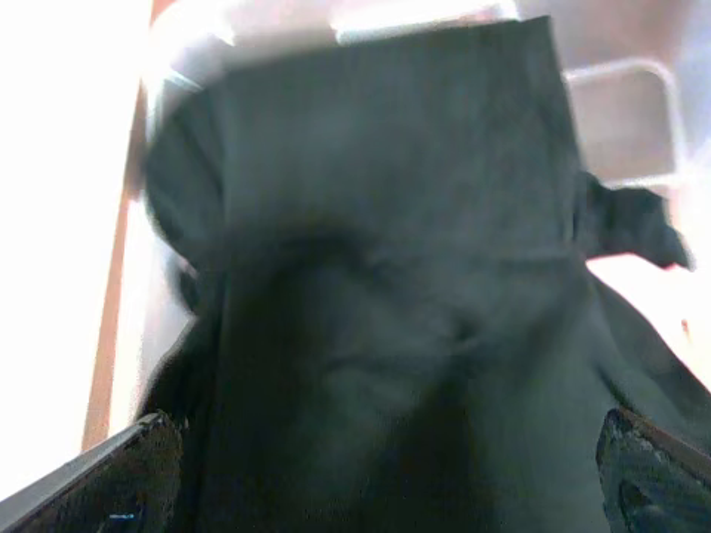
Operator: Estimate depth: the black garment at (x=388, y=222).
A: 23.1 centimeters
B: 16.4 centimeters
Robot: A
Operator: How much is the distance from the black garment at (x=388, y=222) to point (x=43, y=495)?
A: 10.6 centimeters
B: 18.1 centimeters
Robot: B
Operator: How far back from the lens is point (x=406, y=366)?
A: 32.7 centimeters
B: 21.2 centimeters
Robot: B
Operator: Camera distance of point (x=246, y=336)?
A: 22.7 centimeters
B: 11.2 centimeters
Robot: A
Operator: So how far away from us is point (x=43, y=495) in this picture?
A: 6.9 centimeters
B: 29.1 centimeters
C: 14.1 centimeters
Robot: A
